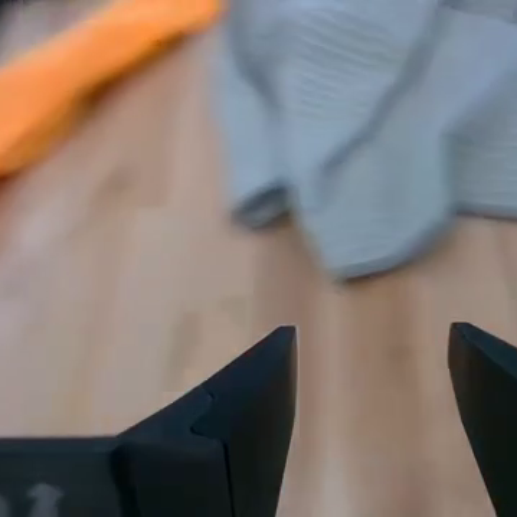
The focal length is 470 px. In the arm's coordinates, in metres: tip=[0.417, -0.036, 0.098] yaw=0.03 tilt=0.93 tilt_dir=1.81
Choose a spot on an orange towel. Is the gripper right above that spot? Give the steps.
Orange towel: pixel (10, 115)
Spot straight below the gripper: (418, 435)
Gap right in the image ≈ -0.275 m
Gap up in the image ≈ 0.235 m
Image right, in the arm's axes = (cos(yaw), sin(yaw)) = (cos(0.03), sin(0.03)) = (1.000, 0.030)
Image up, in the arm's axes = (-sin(yaw), cos(yaw)) = (-0.030, 1.000)
Move = gap right * image right + gap up * image up = -0.275 * (1.000, 0.030) + 0.235 * (-0.030, 1.000) = (-0.282, 0.227) m
Target = tip + move = (0.417, -0.036) + (-0.282, 0.227) = (0.135, 0.191) m
Length of the move = sqrt((-0.282)^2 + 0.227^2) = 0.362 m
Lined up (within 0.02 m)? 0.362 >= 0.02, so no
